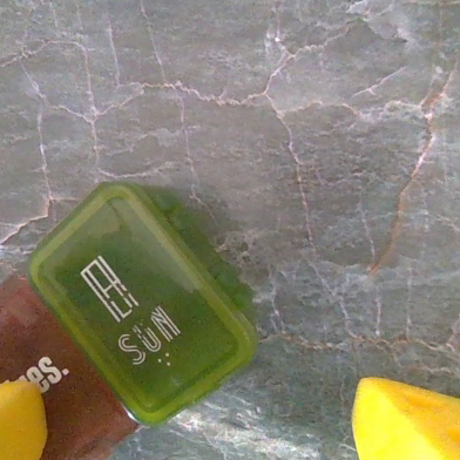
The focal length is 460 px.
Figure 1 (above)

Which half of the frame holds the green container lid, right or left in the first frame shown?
left
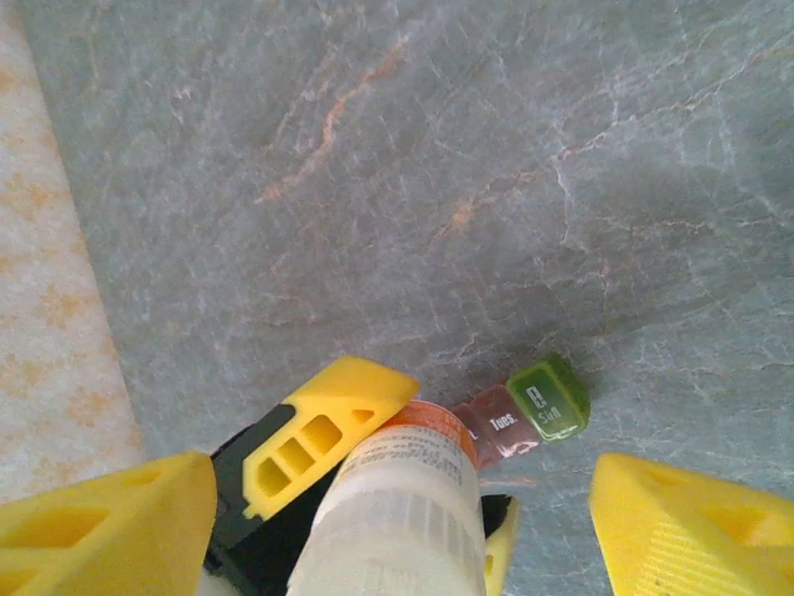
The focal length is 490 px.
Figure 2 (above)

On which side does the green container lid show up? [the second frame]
right
